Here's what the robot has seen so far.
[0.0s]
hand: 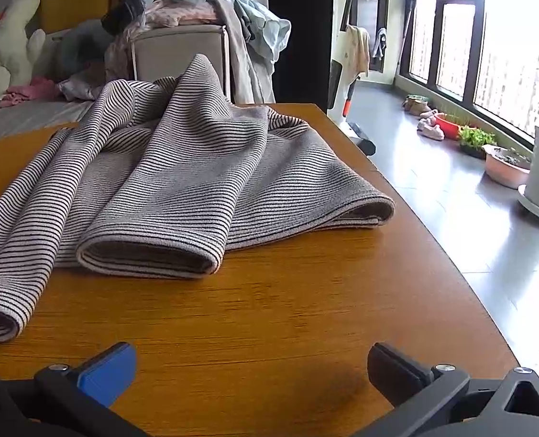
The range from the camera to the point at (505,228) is 129.2 cm.
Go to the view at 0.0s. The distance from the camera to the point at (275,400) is 13.6 cm.
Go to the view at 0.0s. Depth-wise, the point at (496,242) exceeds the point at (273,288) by 100.2 cm.
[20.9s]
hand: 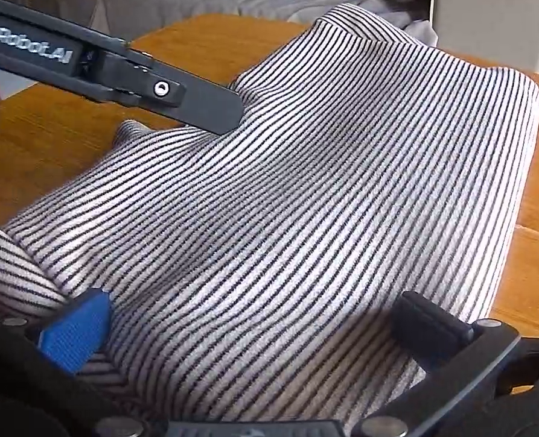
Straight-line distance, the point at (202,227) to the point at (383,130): 10.9 cm.
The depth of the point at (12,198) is 24.6 cm.
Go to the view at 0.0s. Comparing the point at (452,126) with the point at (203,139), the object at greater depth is the point at (452,126).
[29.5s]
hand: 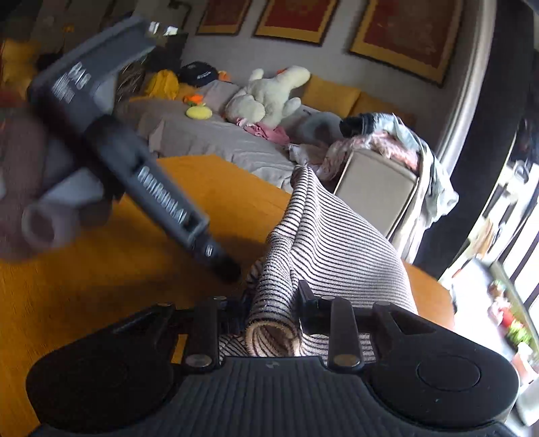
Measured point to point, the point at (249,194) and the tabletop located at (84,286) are 31.3 cm apart.
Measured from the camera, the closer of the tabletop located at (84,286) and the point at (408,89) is the tabletop located at (84,286).
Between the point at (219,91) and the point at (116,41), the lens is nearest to the point at (116,41).
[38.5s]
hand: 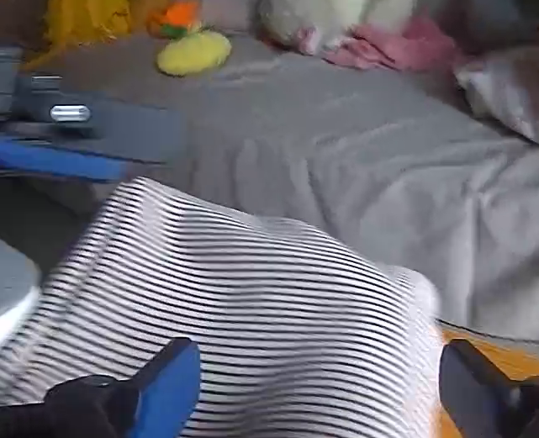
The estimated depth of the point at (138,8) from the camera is 181.3 cm.
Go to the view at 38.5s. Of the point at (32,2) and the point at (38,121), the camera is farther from the point at (32,2).
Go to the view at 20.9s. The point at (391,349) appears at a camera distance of 13.4 cm.
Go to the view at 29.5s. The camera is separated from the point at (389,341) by 6.2 cm.
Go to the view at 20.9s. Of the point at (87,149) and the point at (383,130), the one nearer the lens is the point at (383,130).
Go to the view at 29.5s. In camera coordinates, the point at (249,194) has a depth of 43.1 cm.
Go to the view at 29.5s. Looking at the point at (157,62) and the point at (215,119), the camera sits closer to the point at (215,119).
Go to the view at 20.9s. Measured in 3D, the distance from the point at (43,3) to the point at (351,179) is 186.0 cm.
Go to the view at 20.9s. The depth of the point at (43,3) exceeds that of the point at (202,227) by 135.6 cm.
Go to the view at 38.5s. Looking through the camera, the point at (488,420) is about 9.6 cm away.
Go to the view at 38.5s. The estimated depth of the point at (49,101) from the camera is 14.8 cm.
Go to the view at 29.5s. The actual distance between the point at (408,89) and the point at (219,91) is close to 142.7 cm.
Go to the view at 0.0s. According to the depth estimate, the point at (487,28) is 208.7 cm from the camera.
